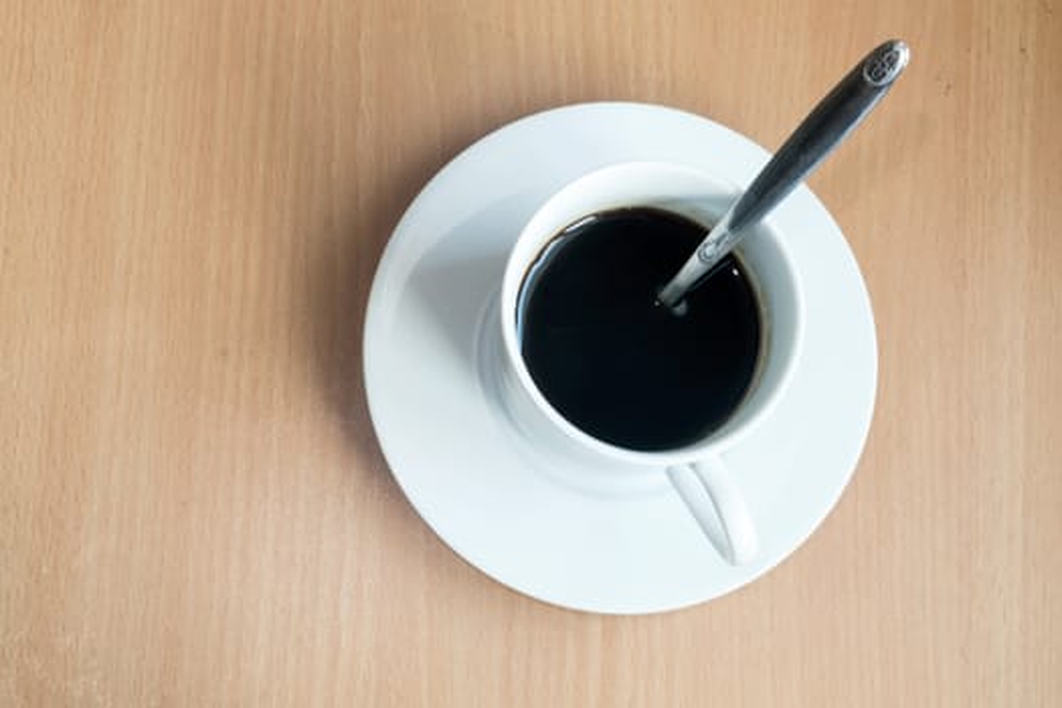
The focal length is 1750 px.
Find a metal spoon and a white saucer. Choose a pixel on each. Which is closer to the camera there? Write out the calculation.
Metal spoon: pixel (793, 162), depth ≈ 42.5 cm
White saucer: pixel (531, 484), depth ≈ 50.2 cm
Comparison: 42.5 < 50.2
Closer to the camera: metal spoon
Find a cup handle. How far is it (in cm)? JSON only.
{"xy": [717, 508], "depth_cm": 44.6}
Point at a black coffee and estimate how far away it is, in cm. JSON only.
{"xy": [636, 332], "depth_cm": 49.6}
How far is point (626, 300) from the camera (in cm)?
49.8
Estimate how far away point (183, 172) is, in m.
0.532
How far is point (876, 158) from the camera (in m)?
0.548
